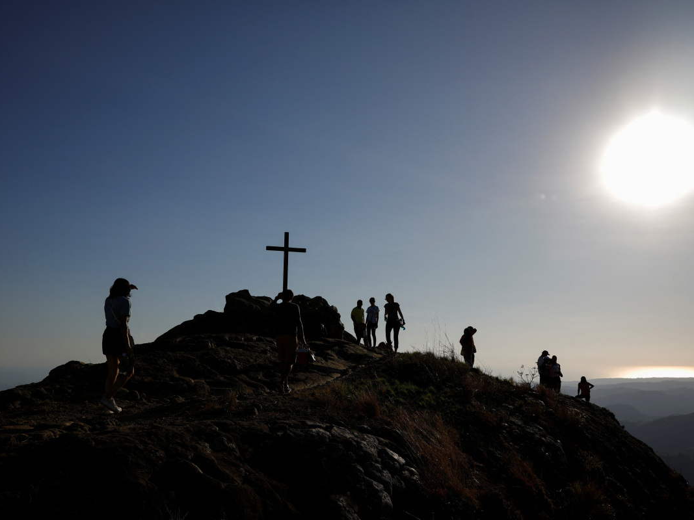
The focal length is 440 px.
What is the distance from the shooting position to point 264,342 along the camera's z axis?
47.6 ft

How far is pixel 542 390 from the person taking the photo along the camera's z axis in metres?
11.7

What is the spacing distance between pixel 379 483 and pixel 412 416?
103 inches

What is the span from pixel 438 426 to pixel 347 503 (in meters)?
3.32

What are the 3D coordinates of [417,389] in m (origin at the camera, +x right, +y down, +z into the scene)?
(1.61, 2.96, 10.13)

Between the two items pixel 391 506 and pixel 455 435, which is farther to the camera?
pixel 455 435

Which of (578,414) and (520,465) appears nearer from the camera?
(520,465)

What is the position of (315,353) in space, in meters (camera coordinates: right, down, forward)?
(-1.06, 3.11, 14.73)

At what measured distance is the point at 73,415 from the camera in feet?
25.2

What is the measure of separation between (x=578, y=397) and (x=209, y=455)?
51.6 ft

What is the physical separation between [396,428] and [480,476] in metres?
1.49

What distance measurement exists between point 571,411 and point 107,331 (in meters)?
10.3

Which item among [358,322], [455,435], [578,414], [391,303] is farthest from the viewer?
[358,322]

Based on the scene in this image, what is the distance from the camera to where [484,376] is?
1232 centimetres

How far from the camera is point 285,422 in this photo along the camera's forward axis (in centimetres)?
601

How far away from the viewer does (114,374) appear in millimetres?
6596

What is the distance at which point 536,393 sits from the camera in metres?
11.6

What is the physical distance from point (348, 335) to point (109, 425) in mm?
15114

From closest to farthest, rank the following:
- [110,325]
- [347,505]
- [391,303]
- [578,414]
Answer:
1. [347,505]
2. [110,325]
3. [578,414]
4. [391,303]

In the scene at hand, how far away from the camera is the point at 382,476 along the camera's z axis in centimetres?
555

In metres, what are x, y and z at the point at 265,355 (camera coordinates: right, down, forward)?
(-2.43, 2.86, 13.19)

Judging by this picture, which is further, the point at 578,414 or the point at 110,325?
the point at 578,414

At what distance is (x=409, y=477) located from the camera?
5.89m
